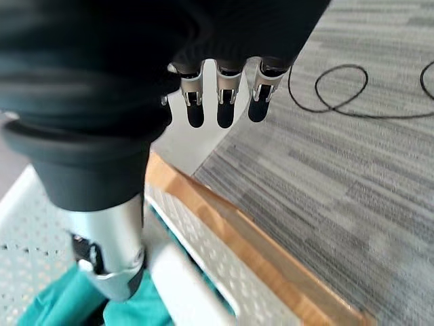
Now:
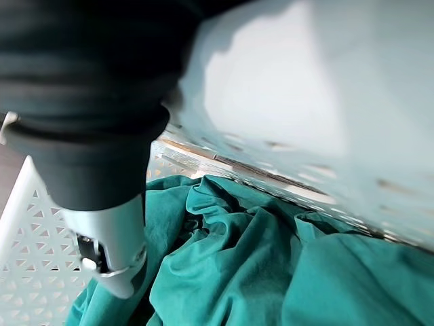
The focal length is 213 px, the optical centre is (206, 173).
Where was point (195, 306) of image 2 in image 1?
out of view
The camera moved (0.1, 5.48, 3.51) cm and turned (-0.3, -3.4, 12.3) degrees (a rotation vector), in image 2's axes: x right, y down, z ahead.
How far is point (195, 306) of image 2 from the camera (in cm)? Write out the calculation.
Match in image 1: out of view, so can't triangulate
Estimated depth ~ 11.4 cm
